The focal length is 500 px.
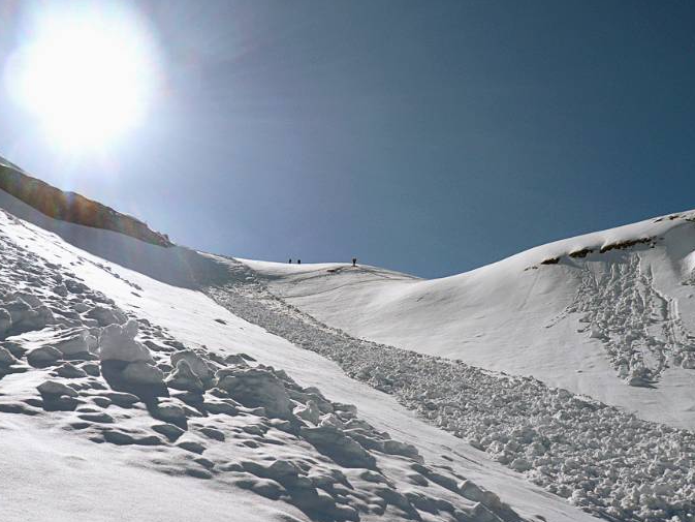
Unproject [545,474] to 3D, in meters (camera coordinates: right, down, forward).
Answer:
(3.25, 3.51, 8.02)

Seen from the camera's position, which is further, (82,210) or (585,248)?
(82,210)

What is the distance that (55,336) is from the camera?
655 centimetres

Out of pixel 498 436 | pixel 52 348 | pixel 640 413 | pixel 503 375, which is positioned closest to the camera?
pixel 52 348

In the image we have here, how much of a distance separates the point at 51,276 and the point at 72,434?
7904 millimetres

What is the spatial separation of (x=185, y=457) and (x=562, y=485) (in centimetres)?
613

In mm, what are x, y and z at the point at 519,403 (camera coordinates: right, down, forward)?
(4161, 3444, 11832)

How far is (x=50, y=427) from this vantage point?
13.2 ft

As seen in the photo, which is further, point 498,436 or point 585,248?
point 585,248

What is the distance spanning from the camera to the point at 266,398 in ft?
21.4

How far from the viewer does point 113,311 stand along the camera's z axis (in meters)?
9.08

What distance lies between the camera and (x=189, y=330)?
36.4 ft

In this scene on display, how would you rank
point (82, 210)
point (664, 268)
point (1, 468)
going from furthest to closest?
point (82, 210) → point (664, 268) → point (1, 468)

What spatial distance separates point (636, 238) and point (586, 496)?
2111 cm

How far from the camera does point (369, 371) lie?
14.2 meters

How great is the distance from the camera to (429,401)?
11.9 meters

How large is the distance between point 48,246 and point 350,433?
45.9 feet

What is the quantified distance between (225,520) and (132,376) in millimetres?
3078

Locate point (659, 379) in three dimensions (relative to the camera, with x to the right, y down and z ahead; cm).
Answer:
(876, 335, 1378)

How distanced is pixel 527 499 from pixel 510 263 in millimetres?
23098

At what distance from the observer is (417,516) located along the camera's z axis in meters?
4.49

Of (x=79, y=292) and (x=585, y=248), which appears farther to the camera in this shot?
(x=585, y=248)

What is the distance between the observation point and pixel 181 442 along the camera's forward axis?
447cm
